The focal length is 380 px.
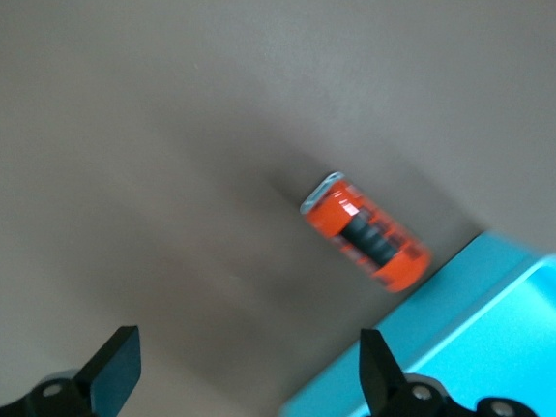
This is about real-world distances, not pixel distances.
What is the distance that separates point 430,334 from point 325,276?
0.397ft

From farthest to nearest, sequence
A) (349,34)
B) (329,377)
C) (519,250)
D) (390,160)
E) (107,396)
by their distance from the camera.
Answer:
(329,377)
(390,160)
(349,34)
(519,250)
(107,396)

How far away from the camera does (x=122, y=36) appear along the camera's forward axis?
35.0cm

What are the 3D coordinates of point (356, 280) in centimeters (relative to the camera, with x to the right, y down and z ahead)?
(8.1, 7.4, 38.8)

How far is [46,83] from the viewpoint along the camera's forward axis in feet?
1.197

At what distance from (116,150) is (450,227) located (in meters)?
0.342

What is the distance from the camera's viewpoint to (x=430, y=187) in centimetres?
36.2

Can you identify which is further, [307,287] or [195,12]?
[307,287]

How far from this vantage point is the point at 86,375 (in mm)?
116

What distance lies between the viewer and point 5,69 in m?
0.365

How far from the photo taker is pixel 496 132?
1.134 ft

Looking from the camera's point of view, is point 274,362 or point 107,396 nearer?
point 107,396

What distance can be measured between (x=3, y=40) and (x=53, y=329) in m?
0.310

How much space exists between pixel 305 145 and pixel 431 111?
12.2 cm

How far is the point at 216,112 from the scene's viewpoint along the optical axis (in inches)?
14.16

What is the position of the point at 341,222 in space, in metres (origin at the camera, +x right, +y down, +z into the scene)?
(0.053, 0.011, 0.312)

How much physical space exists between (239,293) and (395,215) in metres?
0.181

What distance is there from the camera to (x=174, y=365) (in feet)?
1.396

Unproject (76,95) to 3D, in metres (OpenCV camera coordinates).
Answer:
(-0.199, -0.112, 0.365)

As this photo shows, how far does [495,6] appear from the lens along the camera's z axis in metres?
0.322

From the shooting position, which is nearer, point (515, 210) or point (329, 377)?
point (515, 210)

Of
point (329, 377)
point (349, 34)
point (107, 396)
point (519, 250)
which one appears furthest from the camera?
point (329, 377)

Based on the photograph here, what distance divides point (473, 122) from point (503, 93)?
3.6cm
